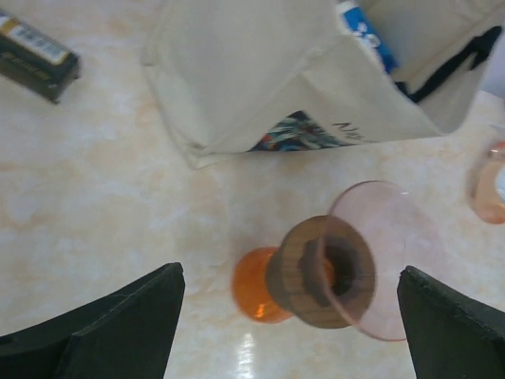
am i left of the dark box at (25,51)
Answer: No.
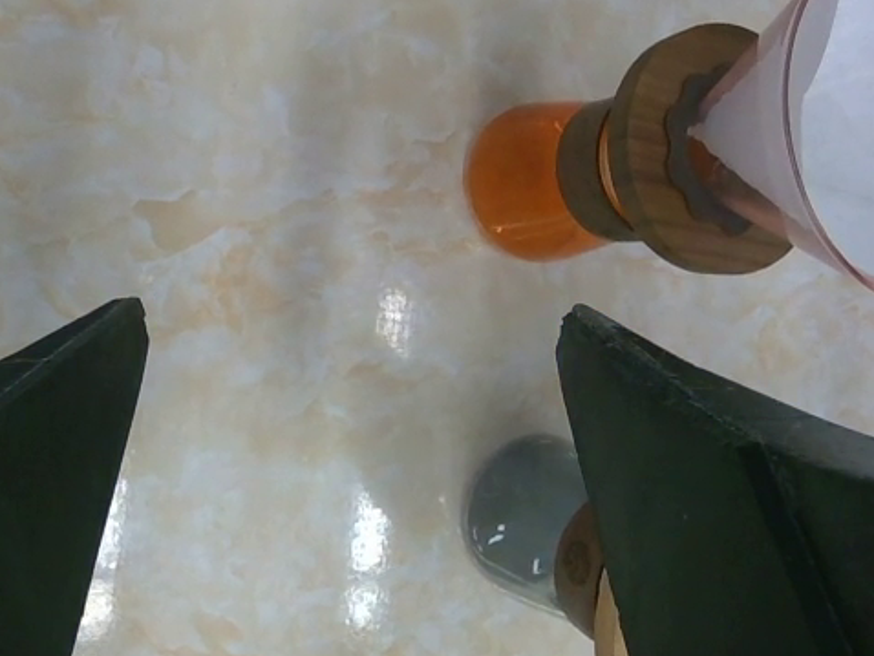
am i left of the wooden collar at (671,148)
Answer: Yes.
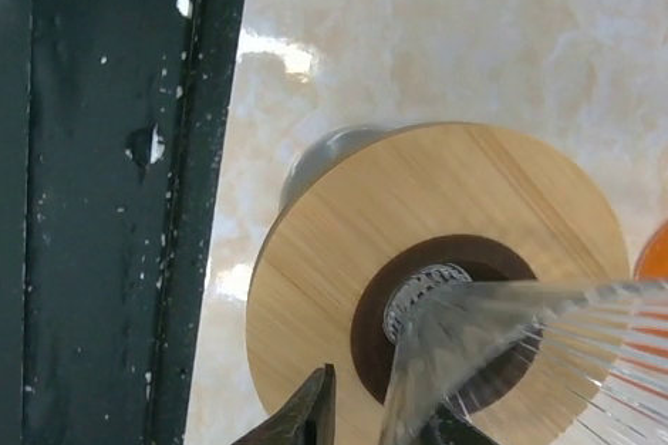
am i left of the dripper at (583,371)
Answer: Yes.
